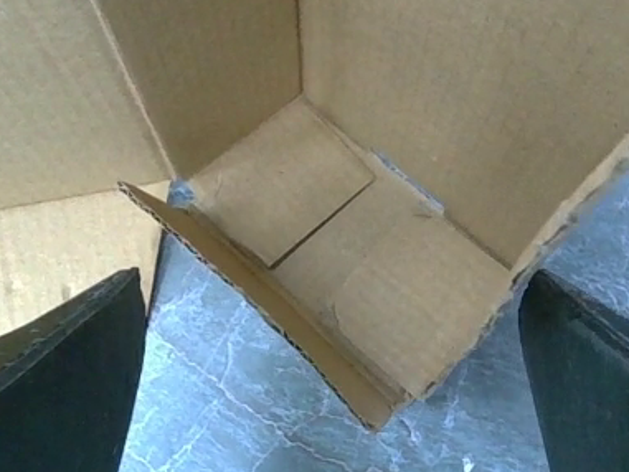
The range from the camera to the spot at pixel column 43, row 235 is 8.8 inches.
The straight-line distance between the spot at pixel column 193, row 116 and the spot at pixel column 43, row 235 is 2.6 inches.
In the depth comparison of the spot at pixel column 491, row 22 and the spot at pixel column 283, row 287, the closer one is the spot at pixel column 491, row 22.
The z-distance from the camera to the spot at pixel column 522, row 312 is 5.9 inches.
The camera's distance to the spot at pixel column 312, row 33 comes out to 7.4 inches.
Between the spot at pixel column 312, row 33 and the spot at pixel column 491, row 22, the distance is 2.6 inches.
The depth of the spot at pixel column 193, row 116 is 7.7 inches.
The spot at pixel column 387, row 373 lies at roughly 8.1 inches from the camera.
